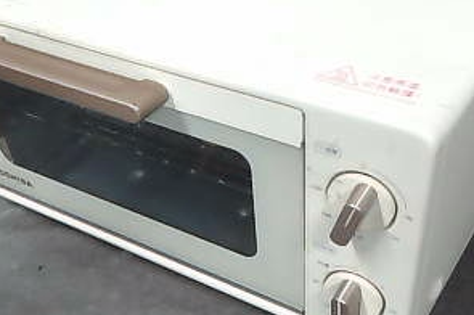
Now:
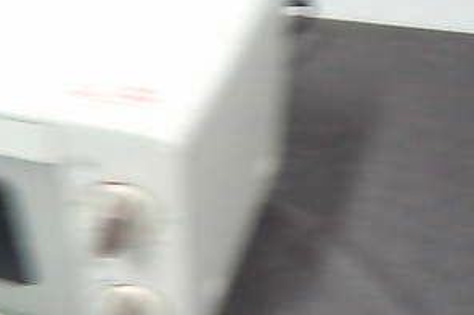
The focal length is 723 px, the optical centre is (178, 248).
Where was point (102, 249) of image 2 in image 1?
[330, 235]
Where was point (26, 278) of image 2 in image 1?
[250, 250]
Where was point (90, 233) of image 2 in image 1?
[322, 218]
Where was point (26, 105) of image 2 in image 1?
[284, 88]
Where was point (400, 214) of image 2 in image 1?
out of view
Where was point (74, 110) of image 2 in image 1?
[331, 97]
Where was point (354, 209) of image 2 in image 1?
out of view
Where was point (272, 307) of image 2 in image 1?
out of view
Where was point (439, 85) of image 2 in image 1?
out of view
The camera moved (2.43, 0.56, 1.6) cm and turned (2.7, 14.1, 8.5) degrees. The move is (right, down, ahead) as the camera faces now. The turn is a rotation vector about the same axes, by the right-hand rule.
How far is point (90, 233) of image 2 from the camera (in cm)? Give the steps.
Match in image 1: (322, 218)
Lens distortion: small
Corrected for the turn = (322, 218) rotated by (-2.7, -14.1, -8.5) degrees = (139, 245)
Shift in x = 139 - 90 = 49 px
Pixels from centre = 139 - 178 = -39 px
Depth = (focal length * move right - pixels from centre * move ahead) / shift = (723 * 2.43 - (-39) * 1.6) / 49 = (1756.89 - (-62.4)) / 49 = 1819.29 / 49 = 37.1 cm
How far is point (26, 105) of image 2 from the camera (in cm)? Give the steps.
Match in image 1: (284, 88)
Lens distortion: small
Corrected for the turn = (284, 88) rotated by (-2.7, -14.1, -8.5) degrees = (83, 123)
Shift in x = 83 - 26 = 57 px
Pixels from centre = 83 - 178 = -95 px
Depth = (focal length * move right - pixels from centre * move ahead) / shift = (723 * 2.43 - (-95) * 1.6) / 57 = (1756.89 - (-152)) / 57 = 1908.89 / 57 = 33.5 cm
